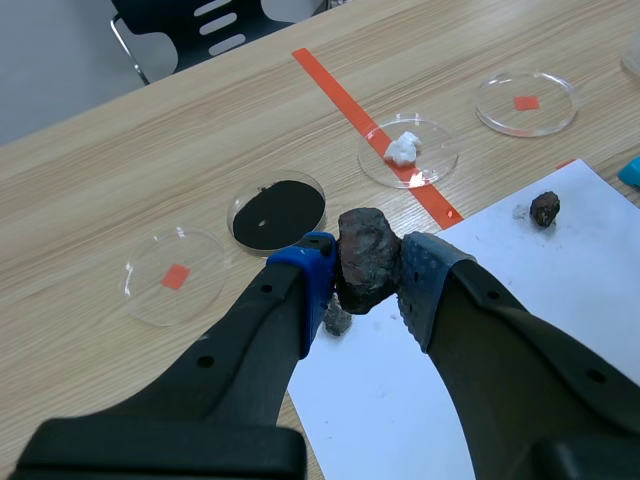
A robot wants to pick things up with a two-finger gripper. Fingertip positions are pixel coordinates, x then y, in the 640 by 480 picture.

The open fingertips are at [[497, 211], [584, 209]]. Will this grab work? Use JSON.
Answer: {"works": true}

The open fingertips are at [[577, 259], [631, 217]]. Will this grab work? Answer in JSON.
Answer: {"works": false, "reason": "misses"}

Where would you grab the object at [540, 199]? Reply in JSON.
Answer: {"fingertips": [[515, 216], [568, 213]]}

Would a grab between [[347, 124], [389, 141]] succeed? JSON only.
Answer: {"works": false, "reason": "misses"}

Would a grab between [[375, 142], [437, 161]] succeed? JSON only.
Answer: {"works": true}

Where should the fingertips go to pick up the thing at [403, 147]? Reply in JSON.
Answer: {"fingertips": [[386, 181], [419, 125]]}

